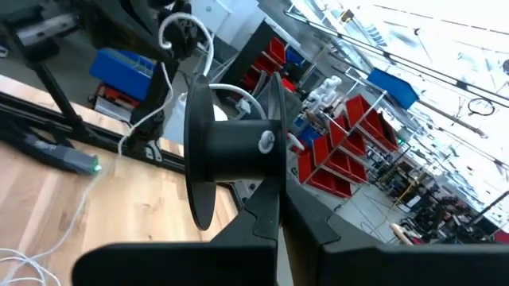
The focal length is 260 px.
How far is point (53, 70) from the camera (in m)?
2.137
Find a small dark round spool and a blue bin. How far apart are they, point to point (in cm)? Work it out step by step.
Small dark round spool: pixel (223, 156), depth ~ 11.7 cm
Blue bin: pixel (398, 87), depth ~ 289.6 cm
Difference across the image ~ 175.5 cm
Depth difference = 289.6 - 11.7 = 277.9 cm
Straight-line distance = sqrt(difference across the image**2 + depth difference**2) = sqrt(175.5**2 + 277.9**2) = 328.7 cm
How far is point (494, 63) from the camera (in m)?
3.533
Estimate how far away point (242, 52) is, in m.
4.580
